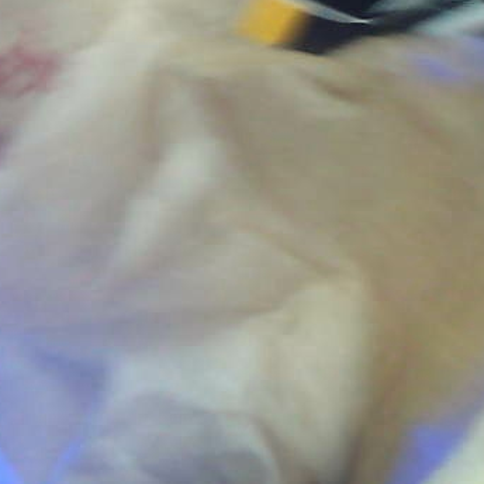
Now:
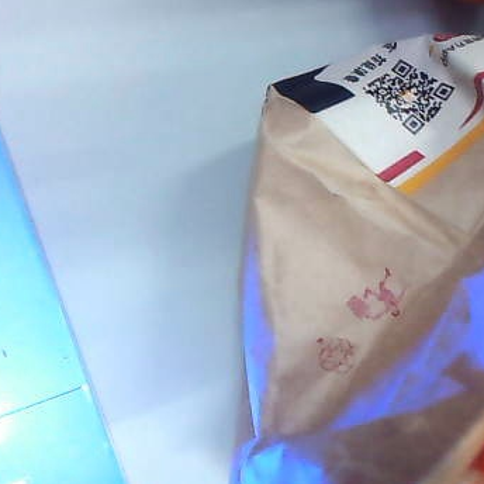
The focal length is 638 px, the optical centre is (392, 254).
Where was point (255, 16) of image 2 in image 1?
out of view
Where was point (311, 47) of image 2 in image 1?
out of view
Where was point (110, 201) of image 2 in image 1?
out of view
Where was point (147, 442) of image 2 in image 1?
out of view
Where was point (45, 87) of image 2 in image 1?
out of view
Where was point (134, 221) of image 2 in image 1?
out of view
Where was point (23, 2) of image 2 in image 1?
out of view
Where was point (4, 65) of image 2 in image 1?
out of view
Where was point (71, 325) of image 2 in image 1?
out of view
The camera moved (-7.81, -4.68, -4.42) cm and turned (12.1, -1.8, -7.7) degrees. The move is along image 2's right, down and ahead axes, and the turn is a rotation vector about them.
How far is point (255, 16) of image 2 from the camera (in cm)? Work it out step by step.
In image 1: out of view, so can't triangulate
Depth ≈ 32.2 cm
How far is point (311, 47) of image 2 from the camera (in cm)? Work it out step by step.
In image 1: out of view, so can't triangulate
Depth ≈ 33.9 cm
